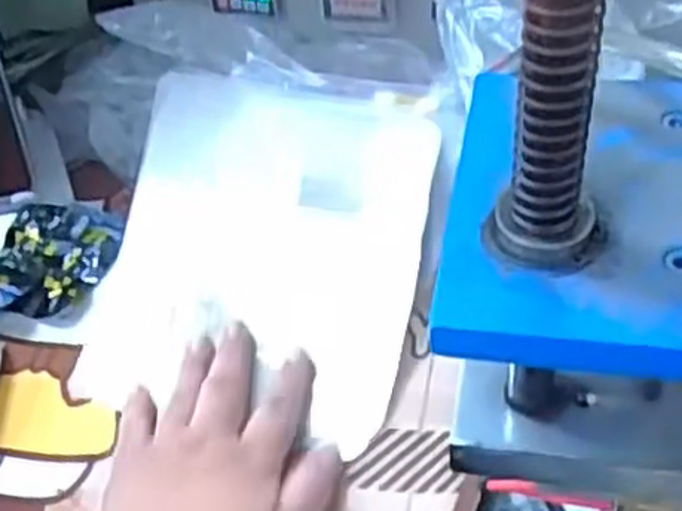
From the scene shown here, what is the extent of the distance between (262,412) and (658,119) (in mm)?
274

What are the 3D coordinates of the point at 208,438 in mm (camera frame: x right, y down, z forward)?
(-67, 93, 485)

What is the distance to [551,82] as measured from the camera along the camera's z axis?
0.236 m

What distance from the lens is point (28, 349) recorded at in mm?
577

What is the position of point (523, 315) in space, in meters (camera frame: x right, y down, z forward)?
(0.051, 0.017, 0.261)

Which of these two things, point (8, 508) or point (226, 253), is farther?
point (226, 253)

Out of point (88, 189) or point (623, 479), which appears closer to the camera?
point (623, 479)

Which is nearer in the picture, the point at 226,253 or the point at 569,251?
the point at 569,251

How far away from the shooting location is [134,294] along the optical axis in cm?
58.1

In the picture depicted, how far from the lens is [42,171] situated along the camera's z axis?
2.212 feet

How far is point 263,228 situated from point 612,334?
1.179 ft

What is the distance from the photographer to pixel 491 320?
0.860 feet

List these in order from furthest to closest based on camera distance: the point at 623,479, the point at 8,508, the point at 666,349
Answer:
the point at 8,508 → the point at 623,479 → the point at 666,349

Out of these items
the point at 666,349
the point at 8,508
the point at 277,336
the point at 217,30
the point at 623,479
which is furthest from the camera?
the point at 217,30

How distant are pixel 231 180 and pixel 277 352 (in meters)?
0.121

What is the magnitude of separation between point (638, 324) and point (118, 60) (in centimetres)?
48.5

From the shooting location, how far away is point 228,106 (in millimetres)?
618

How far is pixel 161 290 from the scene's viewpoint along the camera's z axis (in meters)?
0.580

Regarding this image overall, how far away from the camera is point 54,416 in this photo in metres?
0.549

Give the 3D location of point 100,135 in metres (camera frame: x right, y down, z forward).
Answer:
(-0.162, -0.080, 0.648)

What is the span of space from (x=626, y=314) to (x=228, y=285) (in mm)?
353

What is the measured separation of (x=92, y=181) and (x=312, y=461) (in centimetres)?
29.9

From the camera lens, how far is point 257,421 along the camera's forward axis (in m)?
0.501
